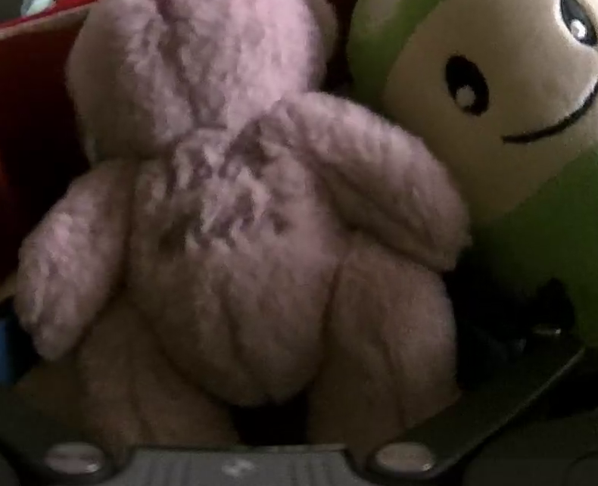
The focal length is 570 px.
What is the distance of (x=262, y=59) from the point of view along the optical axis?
11.3 cm

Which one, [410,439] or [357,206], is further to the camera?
[357,206]

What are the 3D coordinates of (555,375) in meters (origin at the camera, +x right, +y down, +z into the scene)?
(0.041, 0.022, 0.082)

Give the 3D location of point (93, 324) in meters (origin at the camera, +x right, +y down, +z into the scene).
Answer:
(-0.044, 0.019, 0.116)

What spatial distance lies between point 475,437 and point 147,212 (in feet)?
0.251

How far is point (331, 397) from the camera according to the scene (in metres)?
0.112

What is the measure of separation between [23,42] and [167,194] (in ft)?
0.331

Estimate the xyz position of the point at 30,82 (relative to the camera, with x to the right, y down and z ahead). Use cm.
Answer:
(-9.6, -5.6, 18.0)

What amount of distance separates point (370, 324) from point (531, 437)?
0.046m

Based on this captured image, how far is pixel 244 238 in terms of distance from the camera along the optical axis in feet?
0.357

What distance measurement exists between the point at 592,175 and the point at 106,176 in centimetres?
10.4

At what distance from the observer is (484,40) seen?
0.372 feet

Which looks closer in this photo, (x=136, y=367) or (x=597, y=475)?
(x=597, y=475)

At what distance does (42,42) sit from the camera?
16.7 cm

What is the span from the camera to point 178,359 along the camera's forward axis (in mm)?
111

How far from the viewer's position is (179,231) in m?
0.111

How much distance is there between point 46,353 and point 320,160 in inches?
2.81

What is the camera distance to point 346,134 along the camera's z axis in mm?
116

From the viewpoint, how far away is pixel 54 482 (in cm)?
5.6

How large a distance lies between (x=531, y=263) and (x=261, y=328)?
0.194 feet
